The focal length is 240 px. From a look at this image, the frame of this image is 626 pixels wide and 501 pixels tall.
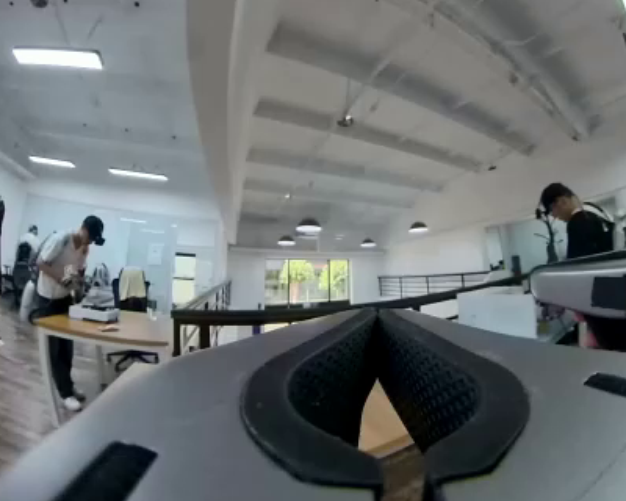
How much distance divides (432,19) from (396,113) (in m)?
2.243

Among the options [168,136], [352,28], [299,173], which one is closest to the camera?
[352,28]

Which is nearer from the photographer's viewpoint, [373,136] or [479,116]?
[479,116]

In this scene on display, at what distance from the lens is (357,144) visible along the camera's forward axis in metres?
4.628

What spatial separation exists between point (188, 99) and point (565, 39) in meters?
5.654

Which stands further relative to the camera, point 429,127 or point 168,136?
point 168,136

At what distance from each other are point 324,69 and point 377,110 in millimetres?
1511

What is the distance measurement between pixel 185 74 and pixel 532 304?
4.715 metres

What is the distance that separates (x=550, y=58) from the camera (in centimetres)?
142.2

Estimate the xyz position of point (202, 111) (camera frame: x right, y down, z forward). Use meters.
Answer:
(-0.796, -0.884, 1.425)

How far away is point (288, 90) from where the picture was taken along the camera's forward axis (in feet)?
10.526

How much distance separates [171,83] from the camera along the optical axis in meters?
3.015

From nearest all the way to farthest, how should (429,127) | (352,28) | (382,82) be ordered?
1. (352,28)
2. (382,82)
3. (429,127)

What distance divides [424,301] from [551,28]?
341.0cm

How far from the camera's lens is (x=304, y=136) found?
445.6 centimetres

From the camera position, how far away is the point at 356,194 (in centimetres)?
690.5

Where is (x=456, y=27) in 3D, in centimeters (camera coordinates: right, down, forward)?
(130.4, -214.5, 136.3)

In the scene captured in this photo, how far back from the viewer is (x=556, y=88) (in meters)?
1.841

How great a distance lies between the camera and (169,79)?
2.903 m

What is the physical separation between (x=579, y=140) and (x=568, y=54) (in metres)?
2.937

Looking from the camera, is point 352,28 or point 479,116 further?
point 479,116

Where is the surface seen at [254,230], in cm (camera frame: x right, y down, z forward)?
(-198.2, -61.8, 817.4)

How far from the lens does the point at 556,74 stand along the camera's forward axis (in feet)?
5.291
